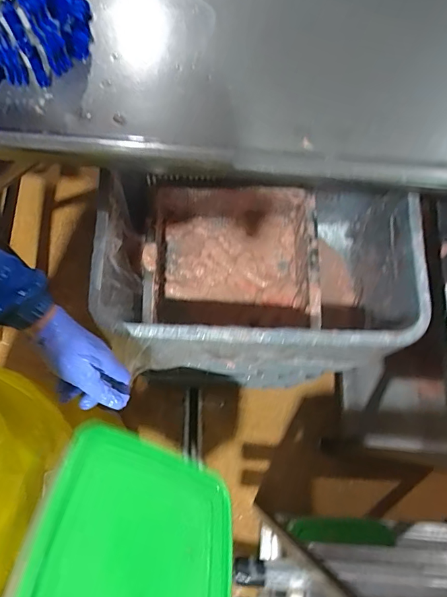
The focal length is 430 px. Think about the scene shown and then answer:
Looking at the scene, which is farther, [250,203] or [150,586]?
[250,203]

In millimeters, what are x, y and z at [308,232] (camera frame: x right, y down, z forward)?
(160, -123, 865)

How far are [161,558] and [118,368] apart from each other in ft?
0.781

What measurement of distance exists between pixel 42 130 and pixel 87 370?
38.8 centimetres

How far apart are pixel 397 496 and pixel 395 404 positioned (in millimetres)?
280

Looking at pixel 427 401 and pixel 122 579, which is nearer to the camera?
pixel 122 579

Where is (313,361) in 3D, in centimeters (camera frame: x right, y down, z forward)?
(16.5, 12.1, 81.4)

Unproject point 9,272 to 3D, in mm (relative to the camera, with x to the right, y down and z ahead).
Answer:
(-233, -27, 451)

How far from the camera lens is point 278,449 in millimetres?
1391

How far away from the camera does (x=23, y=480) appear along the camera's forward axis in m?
0.540

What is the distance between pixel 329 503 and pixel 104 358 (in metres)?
1.110

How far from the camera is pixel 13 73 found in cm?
65.7

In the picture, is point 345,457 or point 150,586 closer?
point 150,586

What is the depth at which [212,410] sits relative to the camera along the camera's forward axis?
1.417 m

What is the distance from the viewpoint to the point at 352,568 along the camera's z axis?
31.61 inches

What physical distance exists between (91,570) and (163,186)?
2.240 ft

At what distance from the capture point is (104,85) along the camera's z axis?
0.703 m

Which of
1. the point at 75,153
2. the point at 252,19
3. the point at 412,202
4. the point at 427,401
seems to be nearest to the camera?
the point at 75,153

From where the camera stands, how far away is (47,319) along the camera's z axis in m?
0.471

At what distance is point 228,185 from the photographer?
2.861ft

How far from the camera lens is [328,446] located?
1355mm

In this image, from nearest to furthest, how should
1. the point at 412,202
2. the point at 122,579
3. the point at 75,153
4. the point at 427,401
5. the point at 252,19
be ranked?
1. the point at 122,579
2. the point at 75,153
3. the point at 412,202
4. the point at 252,19
5. the point at 427,401

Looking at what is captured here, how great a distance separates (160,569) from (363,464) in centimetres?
99.8
